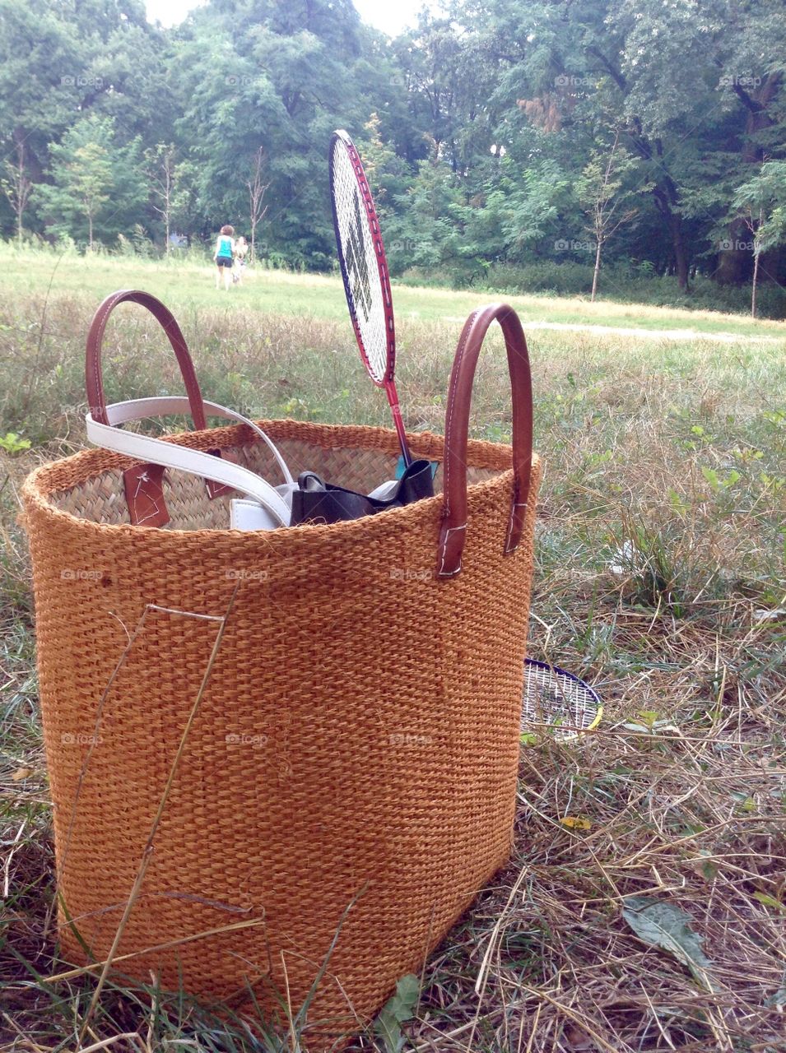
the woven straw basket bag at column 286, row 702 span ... 18.8 inches.
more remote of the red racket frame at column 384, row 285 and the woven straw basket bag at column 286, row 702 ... The red racket frame.
